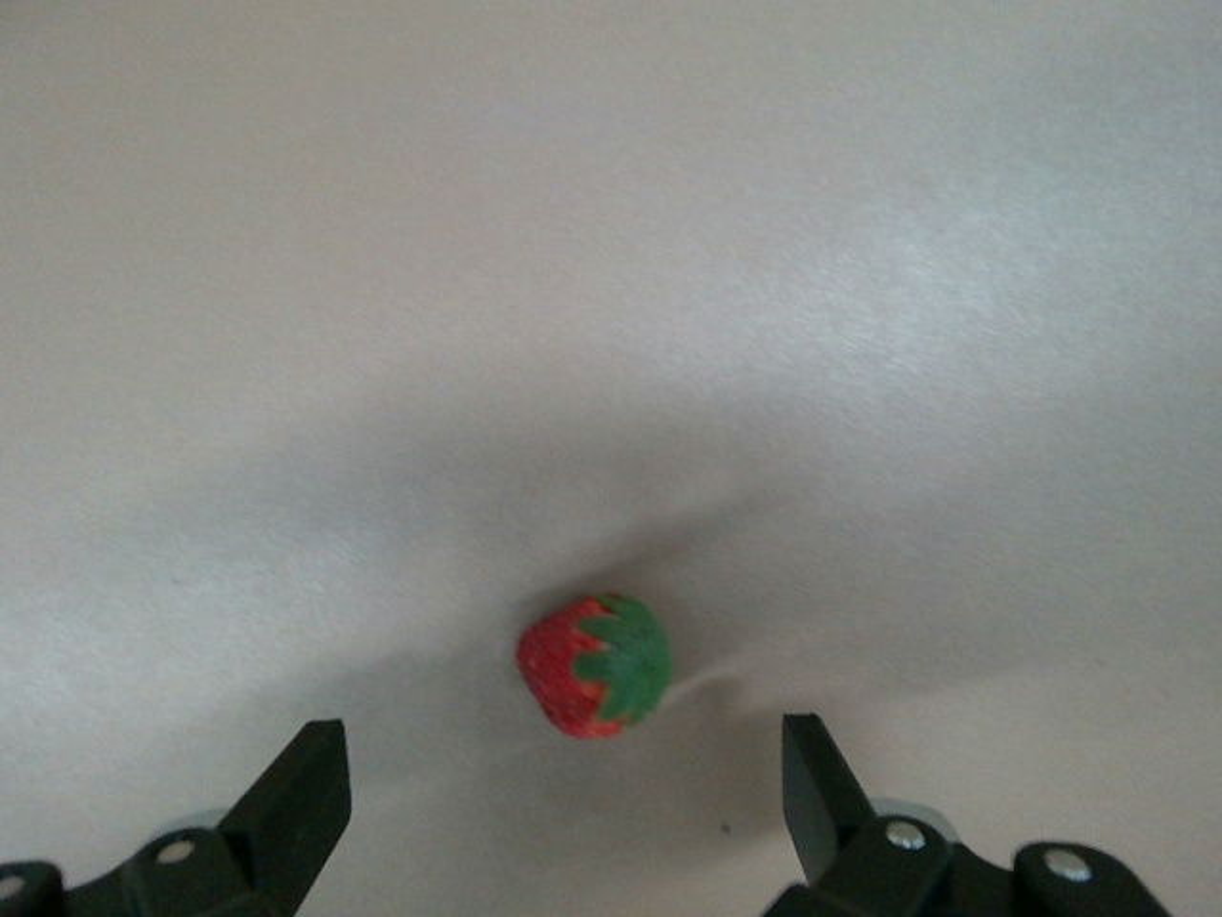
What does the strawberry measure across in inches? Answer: ~1.2 in
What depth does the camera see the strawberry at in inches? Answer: ~6.3 in
